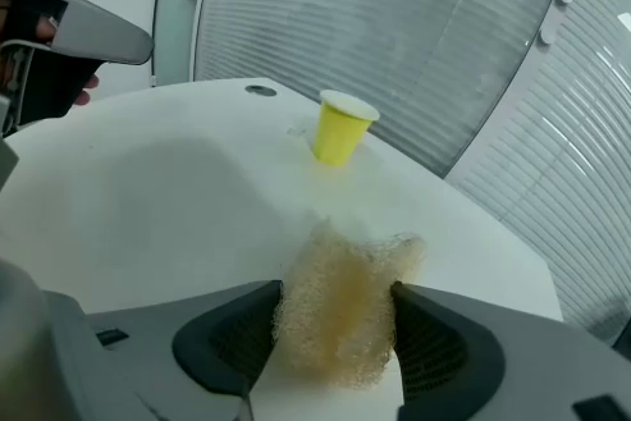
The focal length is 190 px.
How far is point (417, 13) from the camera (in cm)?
28.1
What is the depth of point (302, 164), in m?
0.227
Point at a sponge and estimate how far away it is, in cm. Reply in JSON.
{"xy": [333, 324], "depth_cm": 8.0}
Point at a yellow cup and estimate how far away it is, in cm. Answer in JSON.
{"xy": [347, 117], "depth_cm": 19.5}
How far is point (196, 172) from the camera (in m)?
0.167
